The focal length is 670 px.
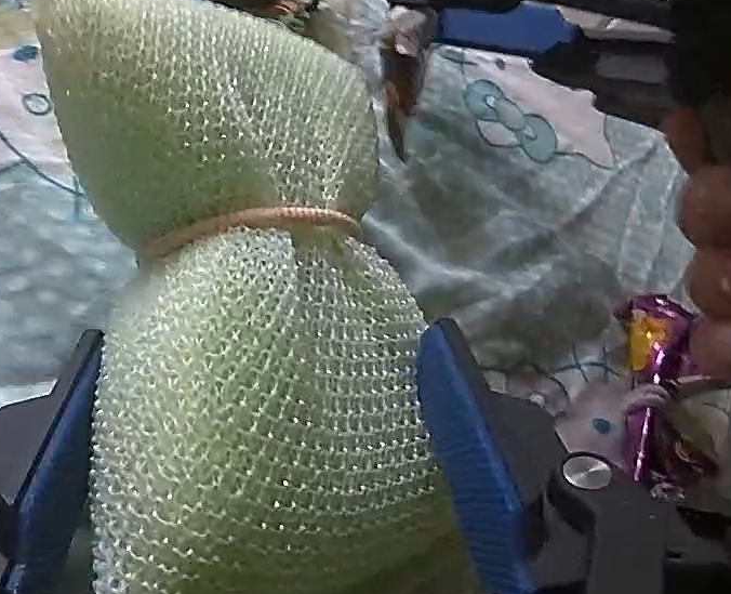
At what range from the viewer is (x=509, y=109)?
255 millimetres

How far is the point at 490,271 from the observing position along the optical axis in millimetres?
194

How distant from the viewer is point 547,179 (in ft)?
0.80

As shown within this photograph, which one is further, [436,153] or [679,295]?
[679,295]

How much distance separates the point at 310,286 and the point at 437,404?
0.095 feet

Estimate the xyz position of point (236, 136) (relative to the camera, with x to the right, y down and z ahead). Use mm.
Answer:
(-22, -27, 109)

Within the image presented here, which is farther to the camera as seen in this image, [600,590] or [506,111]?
[506,111]

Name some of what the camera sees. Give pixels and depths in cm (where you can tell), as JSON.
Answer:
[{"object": "purple wrapper", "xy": [662, 398], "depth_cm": 17.7}, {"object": "green mesh pouch", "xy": [240, 279]}]

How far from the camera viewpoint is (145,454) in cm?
9.1

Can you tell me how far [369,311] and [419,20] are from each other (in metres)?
0.12

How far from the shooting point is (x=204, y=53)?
108mm

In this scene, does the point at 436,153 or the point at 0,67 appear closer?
the point at 0,67

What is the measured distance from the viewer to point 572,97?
284mm

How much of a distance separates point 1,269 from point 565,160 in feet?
0.69

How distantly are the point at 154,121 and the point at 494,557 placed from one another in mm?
84

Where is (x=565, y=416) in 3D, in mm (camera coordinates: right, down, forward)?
(57, 35, 184)

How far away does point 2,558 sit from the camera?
6.5 centimetres

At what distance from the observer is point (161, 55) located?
0.10 metres
